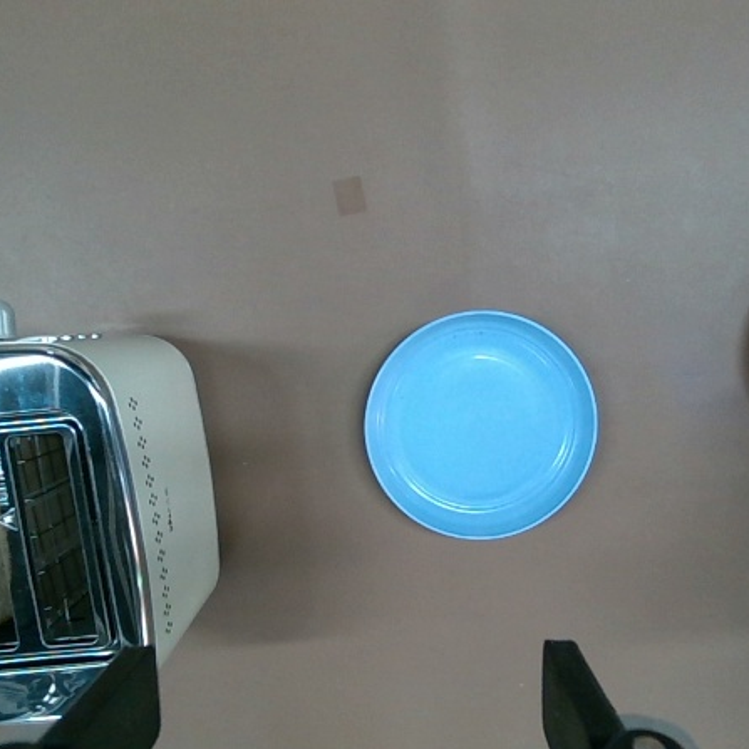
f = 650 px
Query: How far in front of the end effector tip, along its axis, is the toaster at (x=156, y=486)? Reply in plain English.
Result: In the pointing direction, the distance still to close between the jaws and the toaster at (x=156, y=486) is 28.1 centimetres.
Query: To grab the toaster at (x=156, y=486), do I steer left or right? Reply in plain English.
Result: With respect to the fingers, the toaster at (x=156, y=486) is located on the left.
